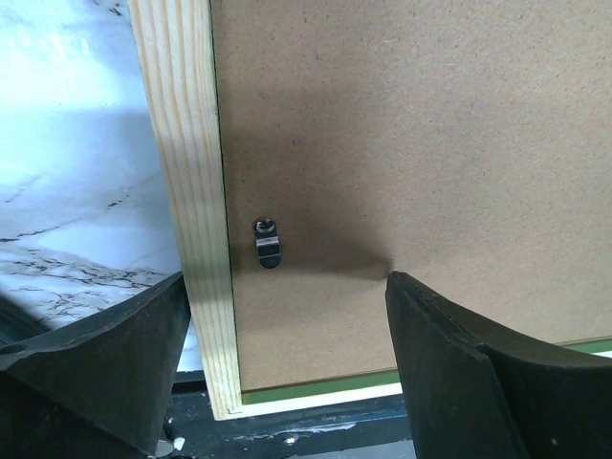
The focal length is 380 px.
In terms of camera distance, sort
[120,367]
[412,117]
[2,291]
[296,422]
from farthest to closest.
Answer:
[296,422] → [2,291] → [412,117] → [120,367]

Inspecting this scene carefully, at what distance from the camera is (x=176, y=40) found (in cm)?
8.2

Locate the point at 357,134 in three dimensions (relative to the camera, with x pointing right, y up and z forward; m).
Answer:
(0.015, 0.030, 0.113)

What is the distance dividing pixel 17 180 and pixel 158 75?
61mm

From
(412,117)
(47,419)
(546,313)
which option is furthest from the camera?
(546,313)

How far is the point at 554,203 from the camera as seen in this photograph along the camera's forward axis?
0.143m

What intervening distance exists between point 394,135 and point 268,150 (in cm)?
3.9

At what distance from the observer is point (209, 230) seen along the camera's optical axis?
0.380ft

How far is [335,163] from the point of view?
0.389 ft

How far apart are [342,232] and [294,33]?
0.068 m

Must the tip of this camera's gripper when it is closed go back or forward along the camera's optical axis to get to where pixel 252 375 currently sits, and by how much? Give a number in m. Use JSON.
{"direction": "forward", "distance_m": 0.035}

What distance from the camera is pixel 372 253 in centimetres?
14.5

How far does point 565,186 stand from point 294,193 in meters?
0.103

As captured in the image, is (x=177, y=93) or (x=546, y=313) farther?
(x=546, y=313)

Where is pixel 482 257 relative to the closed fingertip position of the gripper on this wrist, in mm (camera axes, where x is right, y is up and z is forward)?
(80, 9, 8)

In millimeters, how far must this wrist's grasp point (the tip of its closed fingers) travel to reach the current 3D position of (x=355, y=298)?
30

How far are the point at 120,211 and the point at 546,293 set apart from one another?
191 mm

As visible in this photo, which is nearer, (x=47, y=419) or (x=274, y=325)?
(x=47, y=419)

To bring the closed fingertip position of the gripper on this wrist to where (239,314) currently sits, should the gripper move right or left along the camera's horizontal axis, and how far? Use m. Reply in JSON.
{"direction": "left", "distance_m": 0.022}

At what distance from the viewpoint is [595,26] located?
104mm

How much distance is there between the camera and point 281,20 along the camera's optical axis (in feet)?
0.296

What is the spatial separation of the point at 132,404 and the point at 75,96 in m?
0.081

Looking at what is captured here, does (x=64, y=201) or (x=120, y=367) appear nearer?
(x=120, y=367)

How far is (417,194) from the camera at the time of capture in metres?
0.131

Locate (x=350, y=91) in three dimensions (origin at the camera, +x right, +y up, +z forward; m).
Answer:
(0.012, 0.040, 0.104)

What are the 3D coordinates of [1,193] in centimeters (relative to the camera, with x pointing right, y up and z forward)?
(-9.3, 1.2, 11.2)

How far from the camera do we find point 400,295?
0.126 meters
